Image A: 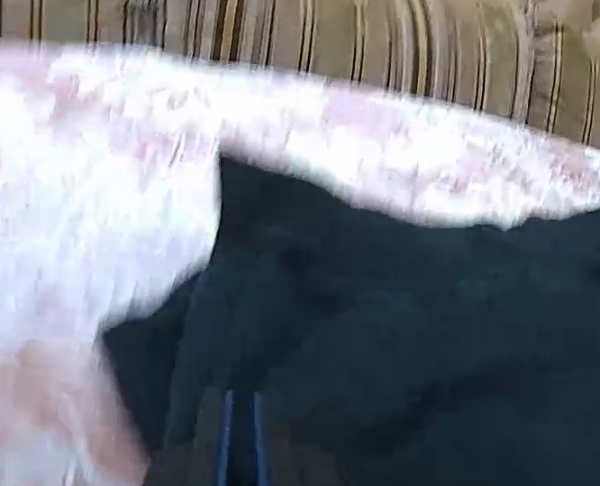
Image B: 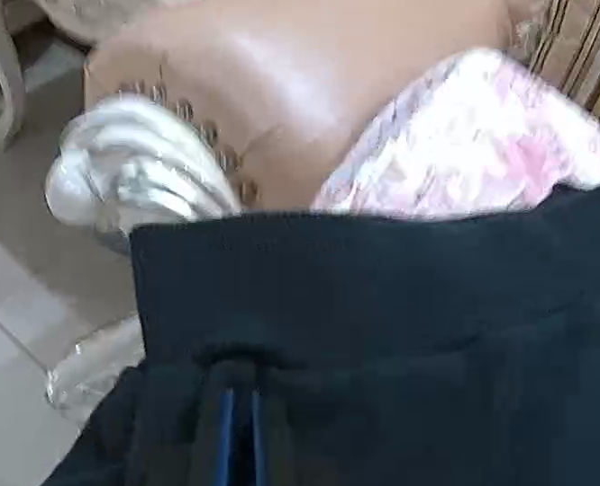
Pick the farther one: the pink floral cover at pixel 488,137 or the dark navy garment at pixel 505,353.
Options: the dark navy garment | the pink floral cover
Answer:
the pink floral cover
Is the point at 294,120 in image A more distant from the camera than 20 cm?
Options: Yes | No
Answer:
Yes
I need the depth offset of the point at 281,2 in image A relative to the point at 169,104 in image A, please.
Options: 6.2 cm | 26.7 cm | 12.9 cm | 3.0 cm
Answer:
26.7 cm
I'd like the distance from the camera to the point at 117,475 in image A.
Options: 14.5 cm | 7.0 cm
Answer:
14.5 cm
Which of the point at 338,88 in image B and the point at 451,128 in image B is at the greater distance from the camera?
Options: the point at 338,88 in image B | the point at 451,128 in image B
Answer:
the point at 338,88 in image B
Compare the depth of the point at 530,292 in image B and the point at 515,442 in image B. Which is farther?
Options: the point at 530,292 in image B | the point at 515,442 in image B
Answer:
the point at 530,292 in image B
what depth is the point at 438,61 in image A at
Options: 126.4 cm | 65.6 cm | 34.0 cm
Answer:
65.6 cm
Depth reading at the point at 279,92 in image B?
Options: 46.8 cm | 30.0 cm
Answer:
30.0 cm
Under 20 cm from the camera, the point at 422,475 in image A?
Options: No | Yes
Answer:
Yes
